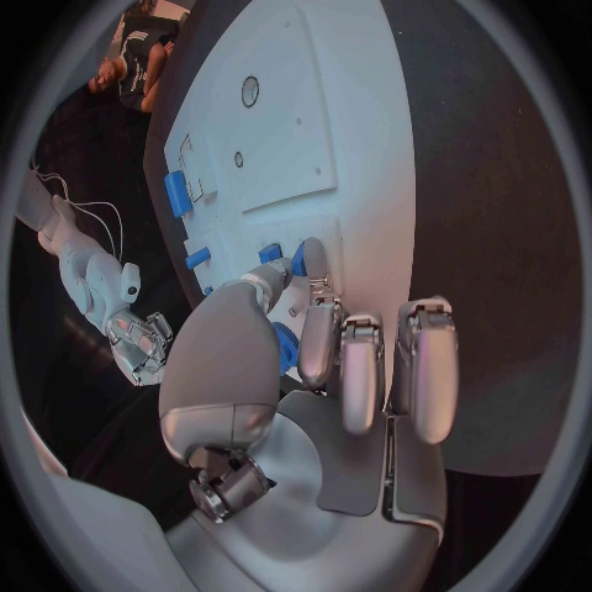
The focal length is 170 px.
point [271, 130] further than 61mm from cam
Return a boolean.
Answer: true
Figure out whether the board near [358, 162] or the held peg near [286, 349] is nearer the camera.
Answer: It looks like the board is nearer.
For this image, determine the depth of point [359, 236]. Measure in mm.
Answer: It's roughly 109mm from the lens.
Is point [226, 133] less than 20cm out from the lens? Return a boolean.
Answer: true
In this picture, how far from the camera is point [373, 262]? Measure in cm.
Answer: Looks like 11.1cm.
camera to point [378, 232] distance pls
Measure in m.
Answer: Depth: 0.100m.
